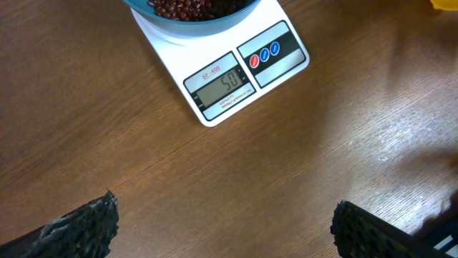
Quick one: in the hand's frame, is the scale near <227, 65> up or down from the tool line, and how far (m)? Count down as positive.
-0.020

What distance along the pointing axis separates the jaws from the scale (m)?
0.203

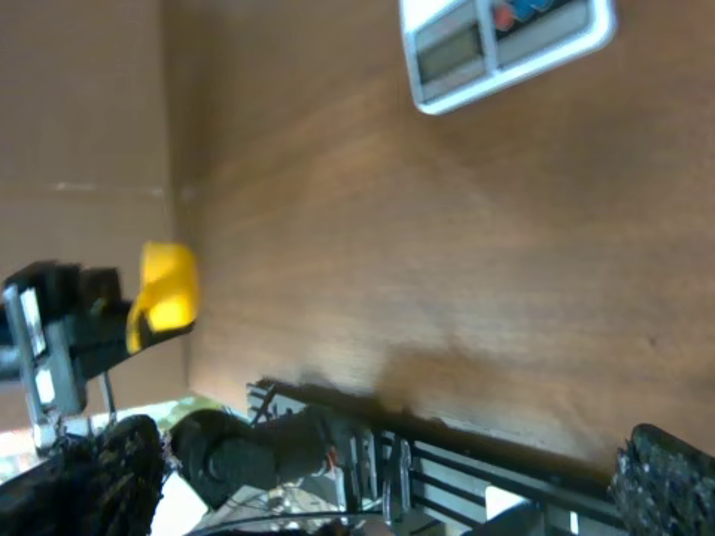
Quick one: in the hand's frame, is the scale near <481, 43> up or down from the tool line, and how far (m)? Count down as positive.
-0.073

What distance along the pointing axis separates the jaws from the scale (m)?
0.285

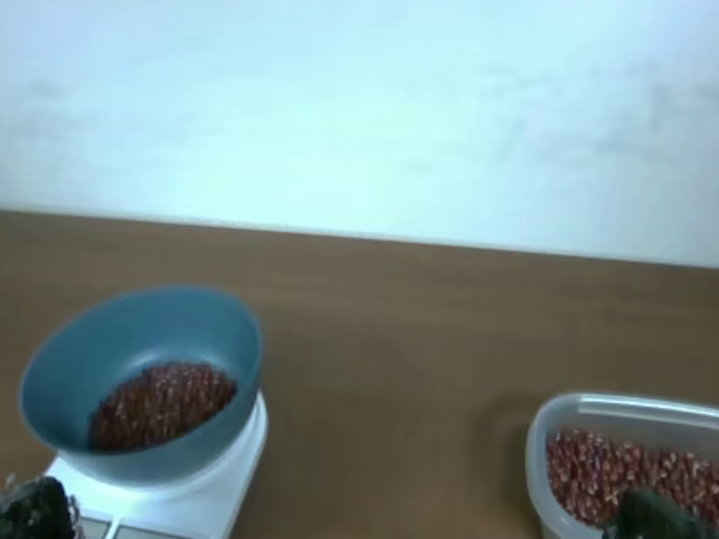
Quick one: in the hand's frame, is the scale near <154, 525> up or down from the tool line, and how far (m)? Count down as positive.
+0.229

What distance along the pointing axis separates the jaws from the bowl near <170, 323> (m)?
0.351

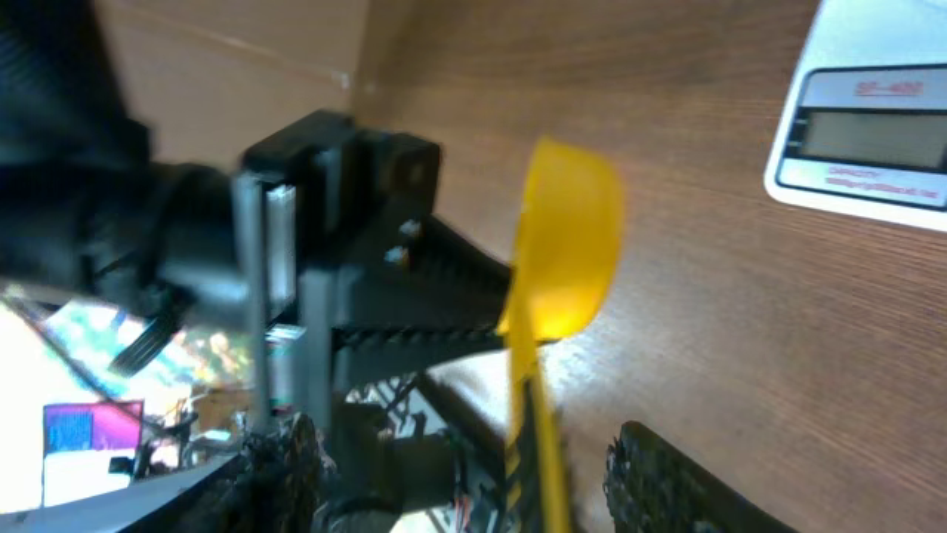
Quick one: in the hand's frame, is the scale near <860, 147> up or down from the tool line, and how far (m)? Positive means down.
-0.031

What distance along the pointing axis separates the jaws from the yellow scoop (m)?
0.059

